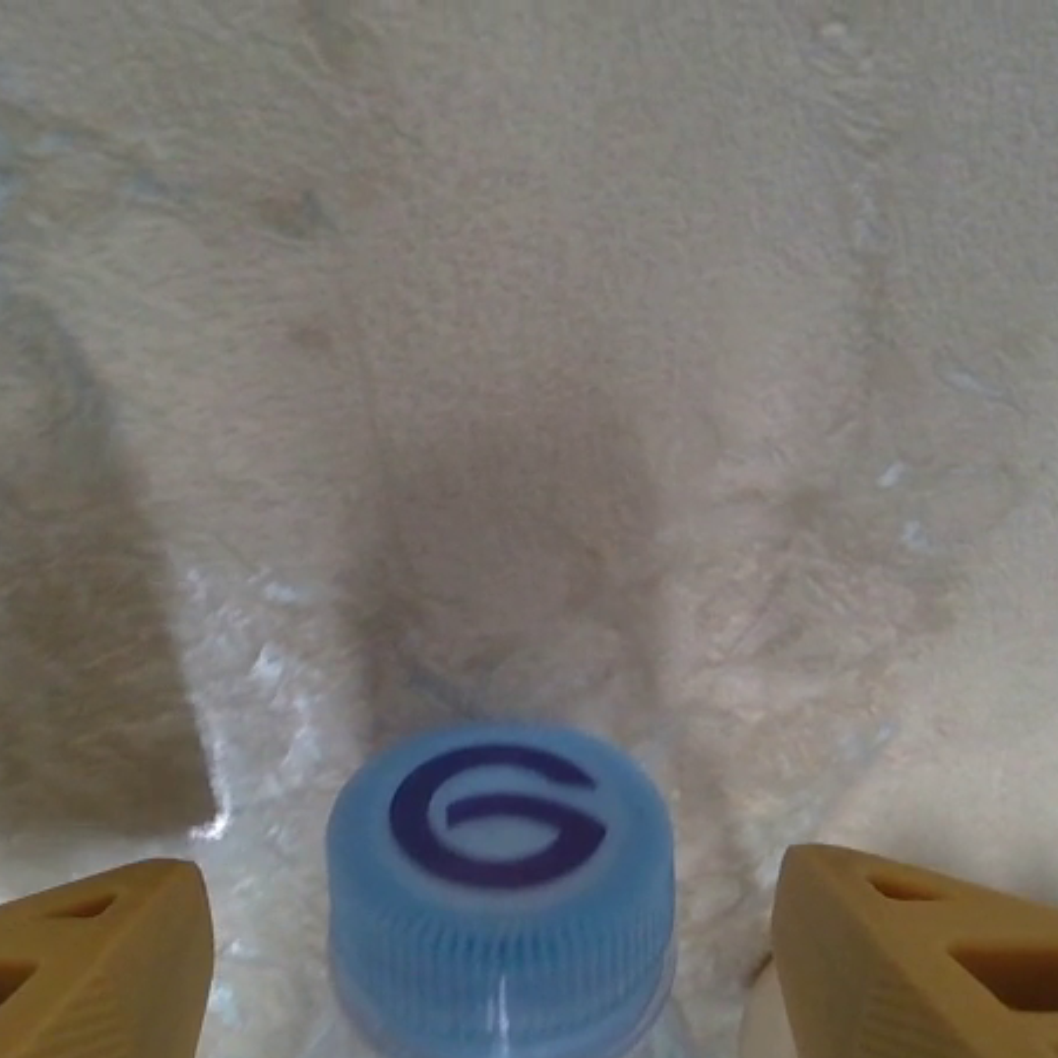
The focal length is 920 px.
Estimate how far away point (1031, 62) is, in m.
0.078
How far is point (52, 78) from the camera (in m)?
0.063
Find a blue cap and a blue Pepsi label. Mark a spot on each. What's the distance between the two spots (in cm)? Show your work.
Blue cap: at (498, 850), depth ~ 7.7 cm
Blue Pepsi label: at (566, 855), depth ~ 7.7 cm
Gap in the image plane ~ 0.6 cm
Depth gap = 7.7 - 7.7 = 0.0 cm
Straight-line distance = sqrt(gap in the image plane**2 + depth gap**2) = sqrt(0.6**2 + 0.0**2) = 0.6 cm
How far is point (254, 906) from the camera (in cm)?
10.6
